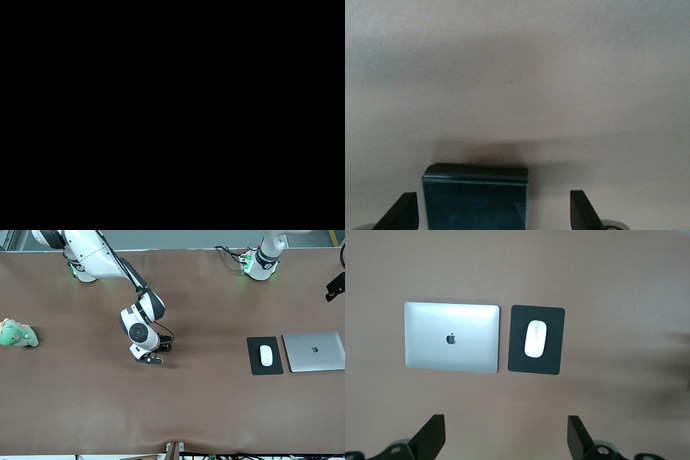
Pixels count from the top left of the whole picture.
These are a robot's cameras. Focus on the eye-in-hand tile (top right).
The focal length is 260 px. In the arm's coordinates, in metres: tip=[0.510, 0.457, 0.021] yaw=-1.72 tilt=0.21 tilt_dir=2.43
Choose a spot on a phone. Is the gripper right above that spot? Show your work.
Phone: pixel (475, 211)
Spot straight below the gripper: (495, 193)
Error right in the image ≈ -0.014 m
Error up in the image ≈ -0.016 m
Image right, in the arm's axes = (cos(yaw), sin(yaw)) = (cos(-1.72), sin(-1.72)) = (-0.149, -0.989)
Image up, in the arm's axes = (-sin(yaw), cos(yaw)) = (0.989, -0.149)
Move = error right * image right + error up * image up = -0.014 * (-0.149, -0.989) + (-0.016) * (0.989, -0.149) = (-0.014, 0.016) m
Goal = tip + move = (0.510, 0.457) + (-0.014, 0.016) = (0.496, 0.473) m
Distance to move = sqrt((-0.014)^2 + 0.016^2) = 0.021 m
Lined up (within 0.02 m)? 0.021 >= 0.02, so no
